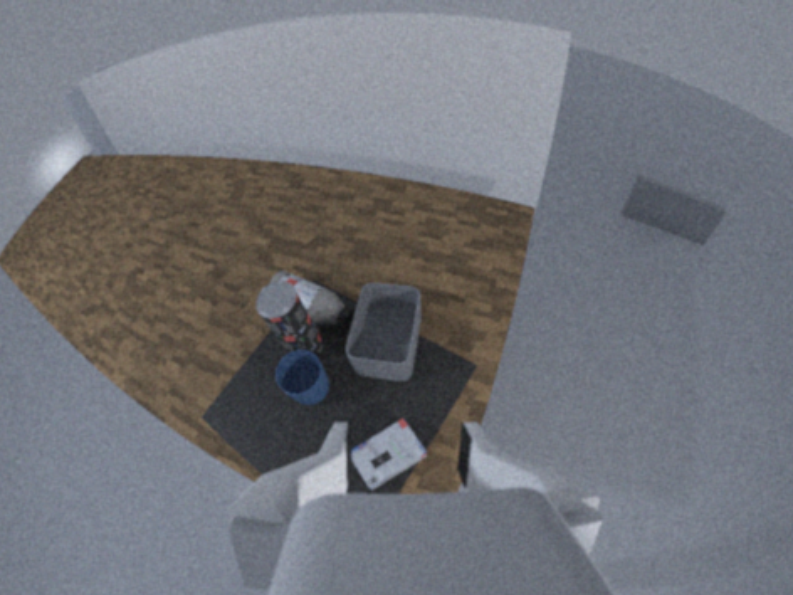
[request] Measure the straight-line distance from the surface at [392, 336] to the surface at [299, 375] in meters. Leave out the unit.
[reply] 0.144
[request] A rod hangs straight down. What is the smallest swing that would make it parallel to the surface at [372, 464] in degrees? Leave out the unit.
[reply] 90
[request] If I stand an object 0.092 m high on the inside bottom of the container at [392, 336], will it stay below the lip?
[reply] no
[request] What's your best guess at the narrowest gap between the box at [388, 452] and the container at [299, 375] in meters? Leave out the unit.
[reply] 0.086
